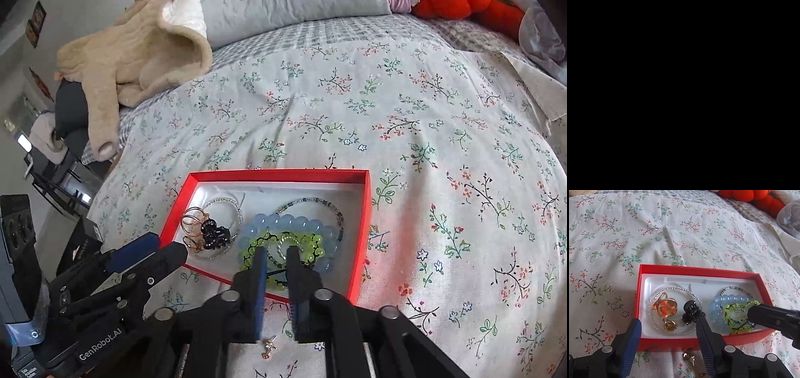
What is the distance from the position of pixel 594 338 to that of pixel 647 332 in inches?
2.86

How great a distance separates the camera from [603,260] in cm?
22.8

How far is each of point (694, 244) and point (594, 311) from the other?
0.248 meters

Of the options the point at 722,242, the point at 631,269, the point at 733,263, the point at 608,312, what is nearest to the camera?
the point at 608,312

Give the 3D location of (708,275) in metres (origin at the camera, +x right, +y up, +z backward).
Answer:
(0.033, 0.012, -0.199)

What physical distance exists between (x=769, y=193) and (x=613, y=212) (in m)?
0.891

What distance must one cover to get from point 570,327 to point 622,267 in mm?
126

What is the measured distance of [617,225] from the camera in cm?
32.1

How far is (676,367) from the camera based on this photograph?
0.523 ft

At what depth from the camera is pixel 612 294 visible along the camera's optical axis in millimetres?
190

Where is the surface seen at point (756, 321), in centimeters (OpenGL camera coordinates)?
(7.9, -4.0, -14.0)

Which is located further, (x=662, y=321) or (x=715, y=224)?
(x=715, y=224)

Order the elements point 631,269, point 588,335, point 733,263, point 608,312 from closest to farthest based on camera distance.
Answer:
point 588,335, point 608,312, point 631,269, point 733,263

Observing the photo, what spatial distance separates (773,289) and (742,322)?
0.633 feet

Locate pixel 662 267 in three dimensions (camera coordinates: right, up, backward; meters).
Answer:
(-0.027, 0.021, -0.178)

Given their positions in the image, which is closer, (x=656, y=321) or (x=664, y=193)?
(x=656, y=321)

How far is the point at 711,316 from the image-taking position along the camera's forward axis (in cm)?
16.9

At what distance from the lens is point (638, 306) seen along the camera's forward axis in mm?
141

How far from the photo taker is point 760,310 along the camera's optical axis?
13.7cm

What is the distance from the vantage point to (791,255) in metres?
0.432

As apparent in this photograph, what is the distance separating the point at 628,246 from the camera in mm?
270

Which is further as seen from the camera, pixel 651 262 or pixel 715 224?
pixel 715 224

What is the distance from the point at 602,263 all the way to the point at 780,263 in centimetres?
47.5
